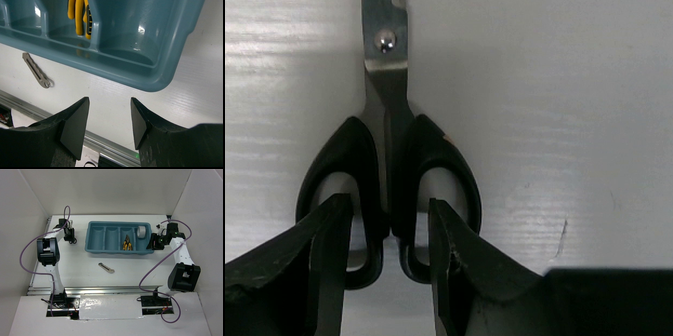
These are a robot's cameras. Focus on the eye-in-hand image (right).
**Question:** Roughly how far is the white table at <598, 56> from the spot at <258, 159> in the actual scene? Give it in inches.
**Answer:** 4.7 inches

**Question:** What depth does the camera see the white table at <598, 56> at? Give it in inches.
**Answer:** 5.8 inches

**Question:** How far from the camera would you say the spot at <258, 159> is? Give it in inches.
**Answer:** 5.5 inches

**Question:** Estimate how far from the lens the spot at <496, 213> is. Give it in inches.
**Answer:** 6.4 inches

